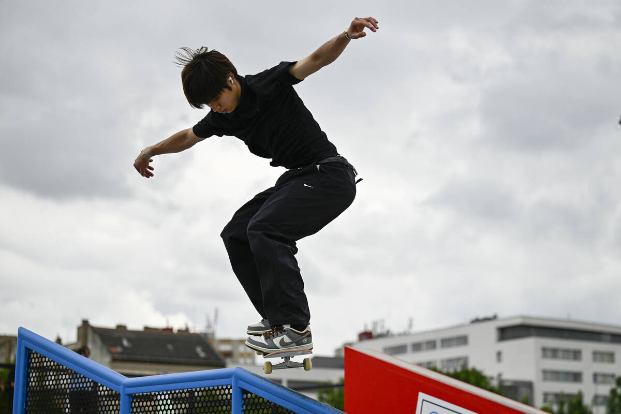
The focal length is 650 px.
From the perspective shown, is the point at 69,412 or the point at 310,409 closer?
the point at 310,409

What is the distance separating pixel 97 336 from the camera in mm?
62469

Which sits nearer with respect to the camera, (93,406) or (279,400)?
(279,400)

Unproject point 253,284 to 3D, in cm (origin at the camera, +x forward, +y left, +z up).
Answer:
(399, 35, -48)

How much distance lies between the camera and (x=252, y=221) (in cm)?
371

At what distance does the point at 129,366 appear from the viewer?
61.0m

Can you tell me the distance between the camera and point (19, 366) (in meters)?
4.08

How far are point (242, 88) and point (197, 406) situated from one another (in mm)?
1801

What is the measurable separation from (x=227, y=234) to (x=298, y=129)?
0.77 metres

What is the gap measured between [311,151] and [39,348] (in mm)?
2067

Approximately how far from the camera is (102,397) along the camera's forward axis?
3725 mm

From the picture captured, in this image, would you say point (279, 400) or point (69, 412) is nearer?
point (279, 400)

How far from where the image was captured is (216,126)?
4082 millimetres

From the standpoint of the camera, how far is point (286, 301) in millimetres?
3596

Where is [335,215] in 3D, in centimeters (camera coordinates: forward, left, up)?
(398, -15, -5)

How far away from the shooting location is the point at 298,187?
12.6 feet

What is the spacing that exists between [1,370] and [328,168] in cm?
2358

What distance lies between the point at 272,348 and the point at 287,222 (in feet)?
2.32

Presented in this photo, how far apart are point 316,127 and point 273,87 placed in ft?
1.30

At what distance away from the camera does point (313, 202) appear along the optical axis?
3814 mm

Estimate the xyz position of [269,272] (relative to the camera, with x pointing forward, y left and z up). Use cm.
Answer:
(360, 23, -36)
